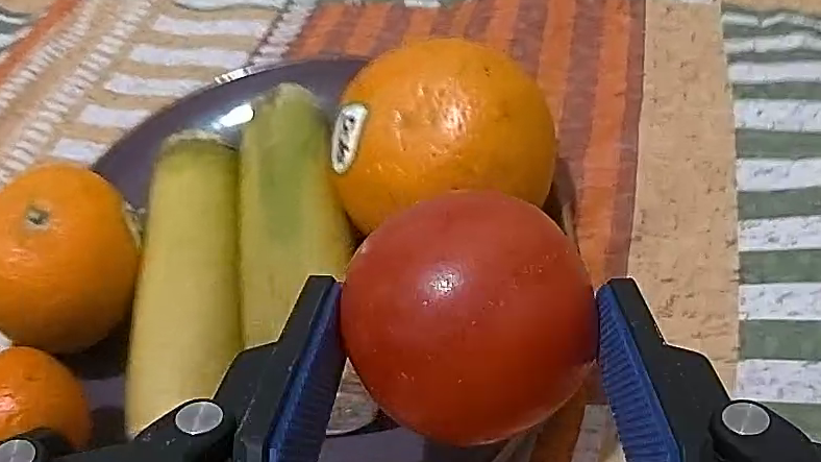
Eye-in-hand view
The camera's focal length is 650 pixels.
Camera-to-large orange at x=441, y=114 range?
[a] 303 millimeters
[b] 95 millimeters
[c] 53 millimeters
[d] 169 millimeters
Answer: [d] 169 millimeters
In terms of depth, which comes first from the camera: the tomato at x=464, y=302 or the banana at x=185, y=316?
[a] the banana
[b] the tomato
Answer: [b] the tomato
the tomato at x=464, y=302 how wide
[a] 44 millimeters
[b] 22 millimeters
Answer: [a] 44 millimeters
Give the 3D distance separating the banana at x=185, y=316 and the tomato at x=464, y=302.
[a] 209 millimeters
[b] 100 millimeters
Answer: [b] 100 millimeters
